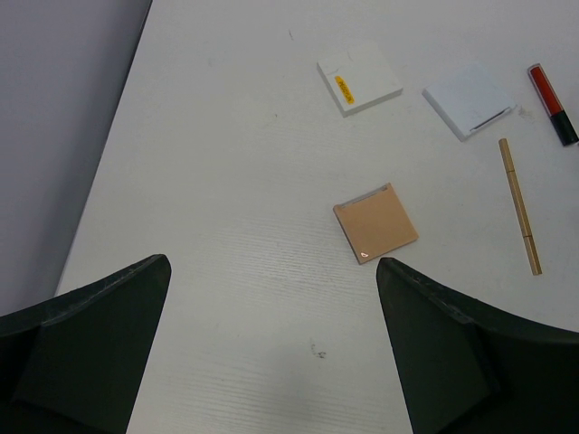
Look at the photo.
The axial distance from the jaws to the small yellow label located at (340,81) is 12.0 inches.
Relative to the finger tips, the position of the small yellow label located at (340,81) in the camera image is higher.
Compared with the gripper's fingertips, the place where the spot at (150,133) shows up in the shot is higher.
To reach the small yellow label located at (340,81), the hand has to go right.
